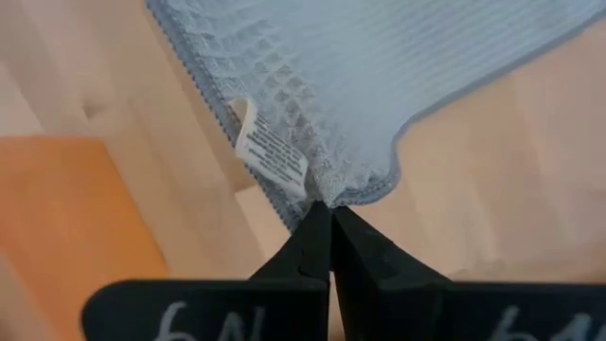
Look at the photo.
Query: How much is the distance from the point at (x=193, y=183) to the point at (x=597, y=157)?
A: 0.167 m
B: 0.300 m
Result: B
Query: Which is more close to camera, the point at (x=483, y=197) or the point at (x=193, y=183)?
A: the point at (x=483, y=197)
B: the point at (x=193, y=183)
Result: A
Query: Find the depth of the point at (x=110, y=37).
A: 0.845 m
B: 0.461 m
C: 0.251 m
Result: C
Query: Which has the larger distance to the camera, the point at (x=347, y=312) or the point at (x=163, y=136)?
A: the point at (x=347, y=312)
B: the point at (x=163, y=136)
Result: B
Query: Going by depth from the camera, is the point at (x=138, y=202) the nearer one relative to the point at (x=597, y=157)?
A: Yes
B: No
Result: B
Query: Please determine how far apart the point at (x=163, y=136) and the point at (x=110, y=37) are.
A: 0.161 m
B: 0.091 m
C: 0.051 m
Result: B
